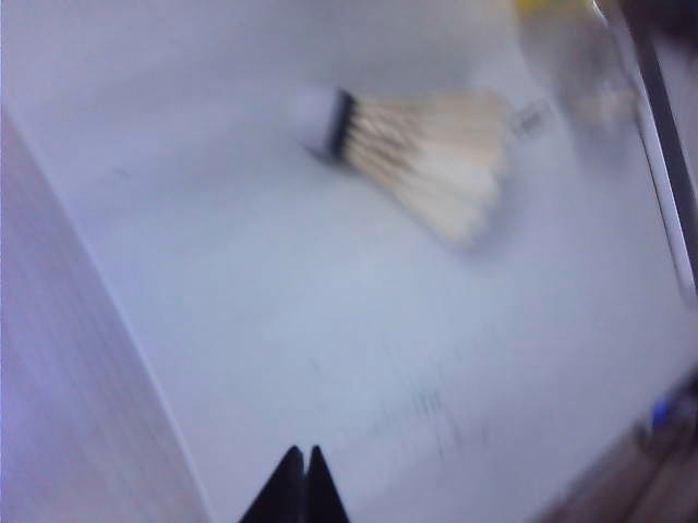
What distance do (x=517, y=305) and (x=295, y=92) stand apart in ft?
0.535

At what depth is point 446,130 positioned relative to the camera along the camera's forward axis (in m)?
0.206

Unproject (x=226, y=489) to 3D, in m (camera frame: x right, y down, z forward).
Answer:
(-0.057, 0.102, 0.220)

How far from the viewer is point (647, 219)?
308 mm

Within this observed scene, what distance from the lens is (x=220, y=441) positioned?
0.218 m

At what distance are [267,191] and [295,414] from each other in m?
0.103

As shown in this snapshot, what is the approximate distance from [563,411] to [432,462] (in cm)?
9.0

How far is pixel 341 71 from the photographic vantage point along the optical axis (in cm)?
22.6

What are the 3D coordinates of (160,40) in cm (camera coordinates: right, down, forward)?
(-7.7, -8.7, 19.7)

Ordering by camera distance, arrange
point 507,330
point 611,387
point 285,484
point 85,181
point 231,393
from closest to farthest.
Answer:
point 285,484 → point 85,181 → point 231,393 → point 507,330 → point 611,387

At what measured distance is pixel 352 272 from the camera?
23.6 centimetres

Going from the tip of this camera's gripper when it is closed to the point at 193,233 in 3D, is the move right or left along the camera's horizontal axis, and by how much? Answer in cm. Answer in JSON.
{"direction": "left", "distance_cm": 5.8}

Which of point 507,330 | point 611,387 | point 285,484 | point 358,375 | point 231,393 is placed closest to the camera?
point 285,484

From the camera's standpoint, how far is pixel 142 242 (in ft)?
0.654

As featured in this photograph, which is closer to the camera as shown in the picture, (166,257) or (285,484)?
(285,484)

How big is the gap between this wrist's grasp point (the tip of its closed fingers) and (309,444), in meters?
0.147

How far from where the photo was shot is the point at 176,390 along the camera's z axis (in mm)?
209

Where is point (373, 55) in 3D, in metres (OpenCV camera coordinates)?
(0.009, -0.096, 0.232)

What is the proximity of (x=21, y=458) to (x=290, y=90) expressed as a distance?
21.0 cm

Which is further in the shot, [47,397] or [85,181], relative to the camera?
[47,397]

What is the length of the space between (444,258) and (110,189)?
0.156 meters

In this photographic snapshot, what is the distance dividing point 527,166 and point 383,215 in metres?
0.091

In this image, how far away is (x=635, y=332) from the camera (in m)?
0.312

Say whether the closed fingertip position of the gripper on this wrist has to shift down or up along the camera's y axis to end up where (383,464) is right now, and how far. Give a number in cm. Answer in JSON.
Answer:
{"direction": "down", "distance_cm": 6.6}

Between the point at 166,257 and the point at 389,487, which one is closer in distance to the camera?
the point at 166,257

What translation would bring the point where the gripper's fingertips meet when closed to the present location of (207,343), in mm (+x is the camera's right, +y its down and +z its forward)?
(-54, -1, 116)

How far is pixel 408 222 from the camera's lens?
0.804 ft
